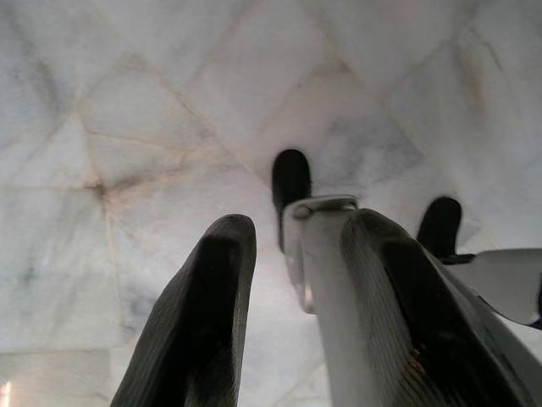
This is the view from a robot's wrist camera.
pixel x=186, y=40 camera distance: 0.61 m
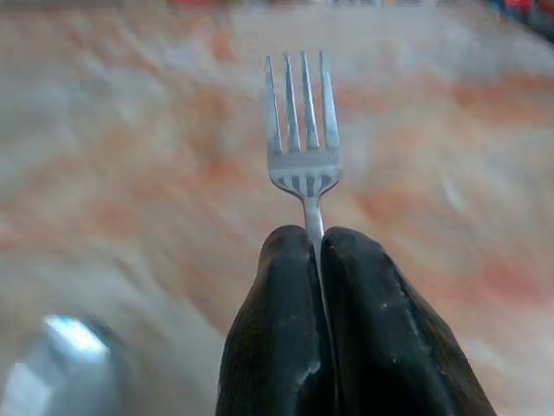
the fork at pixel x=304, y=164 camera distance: 0.13 m
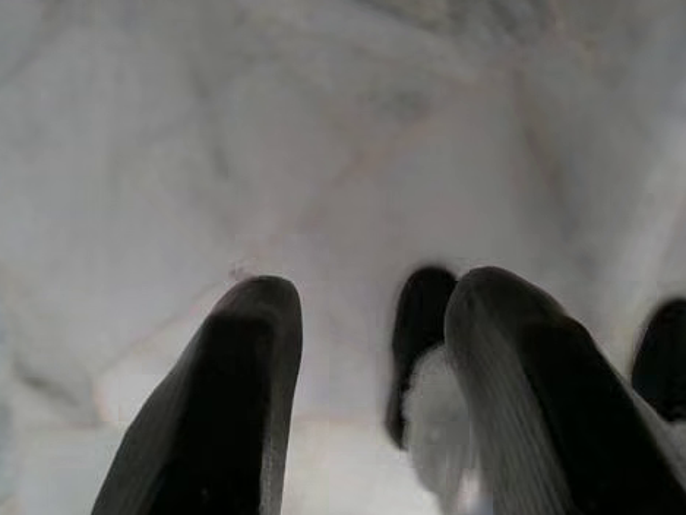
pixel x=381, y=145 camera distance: 0.67 m
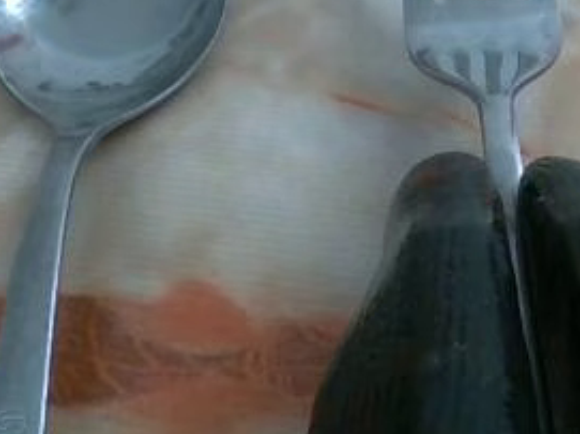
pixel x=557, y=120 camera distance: 0.13 m
